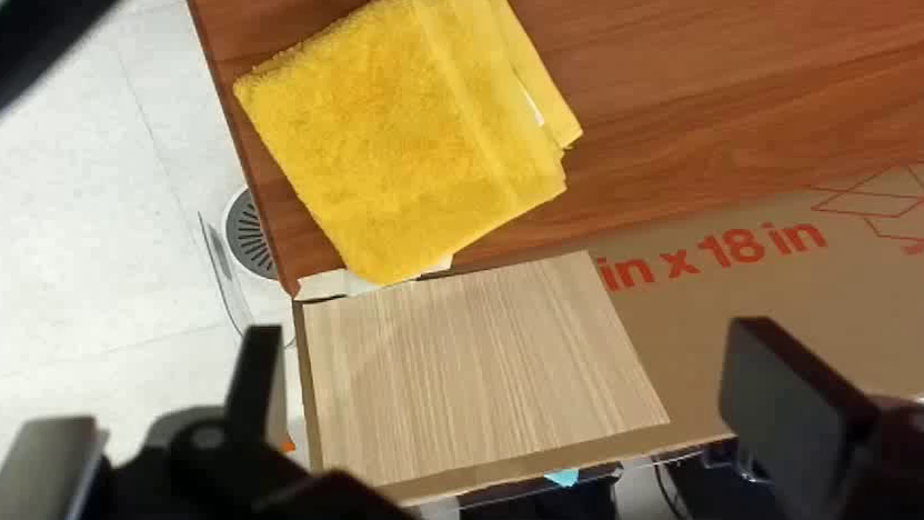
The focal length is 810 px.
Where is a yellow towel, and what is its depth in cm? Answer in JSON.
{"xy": [413, 148], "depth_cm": 52.0}
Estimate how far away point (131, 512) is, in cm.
10.9
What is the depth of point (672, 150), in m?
0.56
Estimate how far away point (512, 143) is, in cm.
51.1
